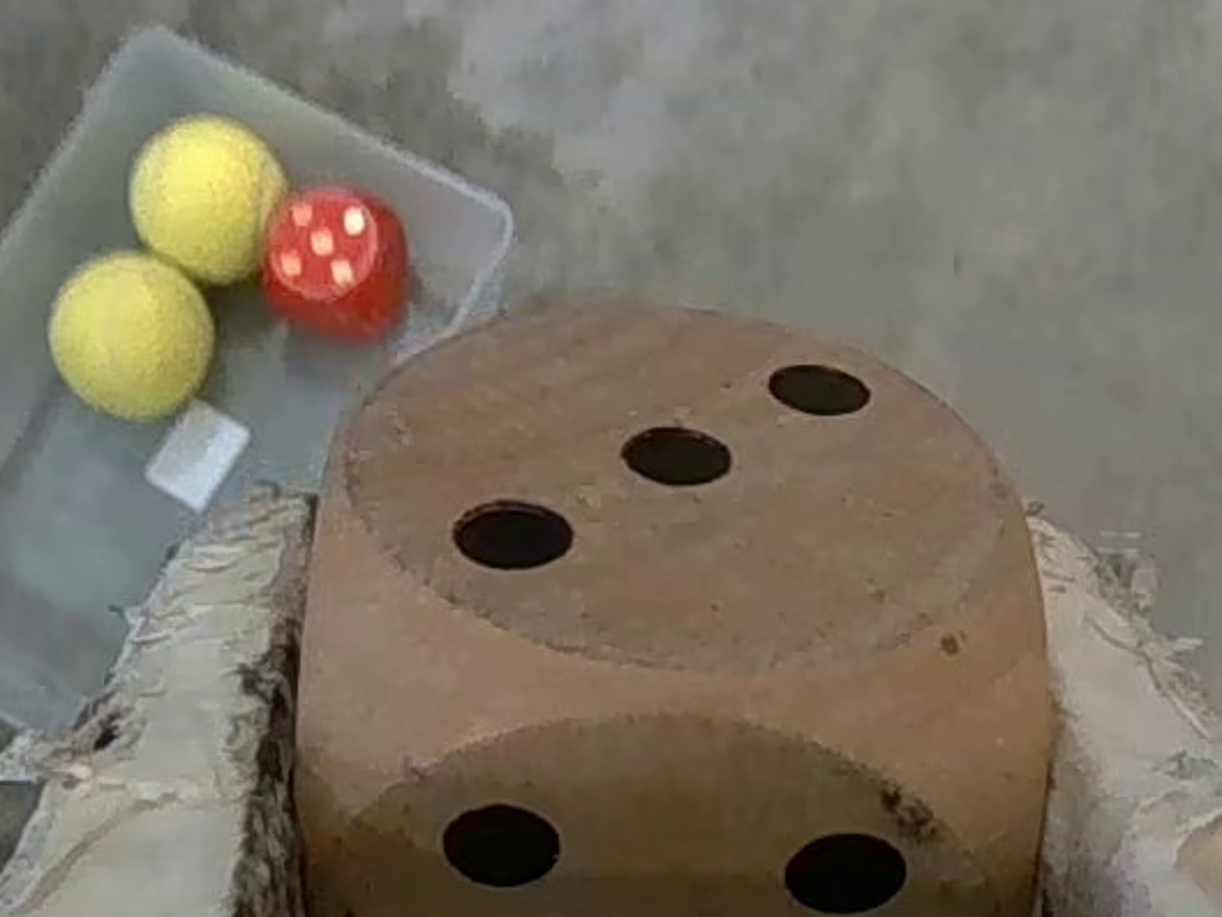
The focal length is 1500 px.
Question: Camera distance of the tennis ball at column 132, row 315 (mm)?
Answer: The depth is 597 millimetres.

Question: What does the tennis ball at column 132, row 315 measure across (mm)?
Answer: Around 66 millimetres, I'd say.

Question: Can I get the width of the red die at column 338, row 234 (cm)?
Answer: About 5.7 centimetres across.

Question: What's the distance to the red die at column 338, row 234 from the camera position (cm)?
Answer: That's 60.2 centimetres.

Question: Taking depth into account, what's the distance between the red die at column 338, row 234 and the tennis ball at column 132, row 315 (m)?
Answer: That's roughly 0.089 metres.

